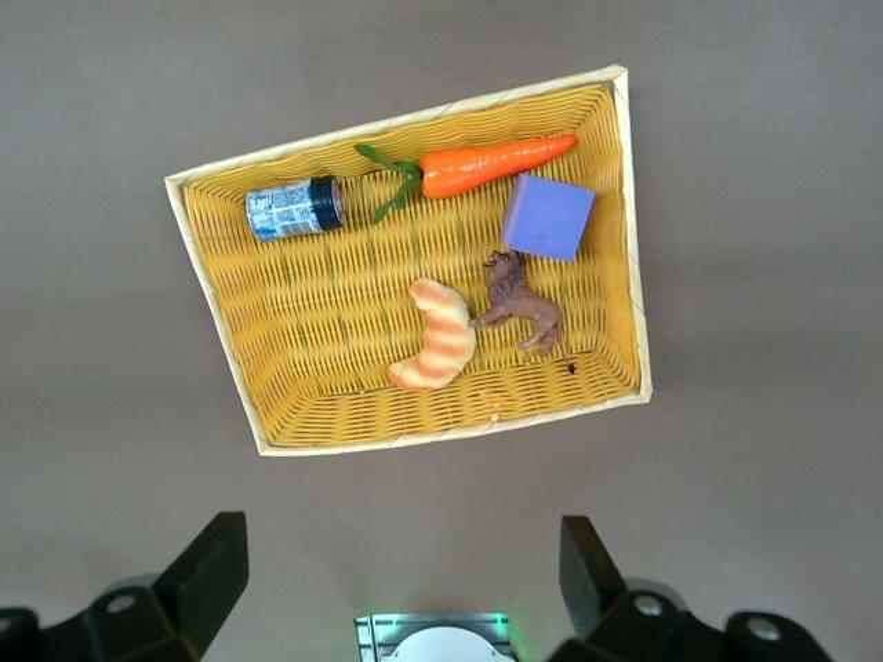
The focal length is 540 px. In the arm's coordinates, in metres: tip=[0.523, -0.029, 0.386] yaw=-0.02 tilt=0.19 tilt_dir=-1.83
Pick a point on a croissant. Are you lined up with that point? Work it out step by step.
Croissant: pixel (449, 337)
Spot straight below the gripper: (446, 280)
Gap right in the picture ≈ 0.004 m
Gap up in the picture ≈ -0.047 m
Picture right, in the arm's axes = (cos(yaw), sin(yaw)) = (cos(-0.02), sin(-0.02)) = (1.000, -0.020)
Picture up, in the arm's axes = (-sin(yaw), cos(yaw)) = (0.020, 1.000)
Move = gap right × picture right + gap up × picture up = 0.004 × (1.000, -0.020) + (-0.047) × (0.020, 1.000) = (0.003, -0.047) m
Goal = tip + move = (0.523, -0.029) + (0.003, -0.047) = (0.526, -0.076) m
Length of the move = √(0.003² + (-0.047)²) = 0.047 m
Lined up (within 0.02 m)? 0.047 ≥ 0.02, so no
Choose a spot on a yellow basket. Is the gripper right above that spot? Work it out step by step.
Yellow basket: pixel (313, 311)
Spot straight below the gripper: (446, 280)
Gap right in the picture ≈ -0.135 m
Gap up in the picture ≈ -0.031 m
Picture right, in the arm's axes = (cos(yaw), sin(yaw)) = (cos(-0.02), sin(-0.02)) = (1.000, -0.020)
Picture up, in the arm's axes = (-sin(yaw), cos(yaw)) = (0.020, 1.000)
Move = gap right × picture right + gap up × picture up = -0.135 × (1.000, -0.020) + (-0.031) × (0.020, 1.000) = (-0.136, -0.028) m
Goal = tip + move = (0.523, -0.029) + (-0.136, -0.028) = (0.387, -0.057) m
Length of the move = √((-0.136)² + (-0.028)²) = 0.139 m
Lined up (within 0.02 m)? 0.139 ≥ 0.02, so no
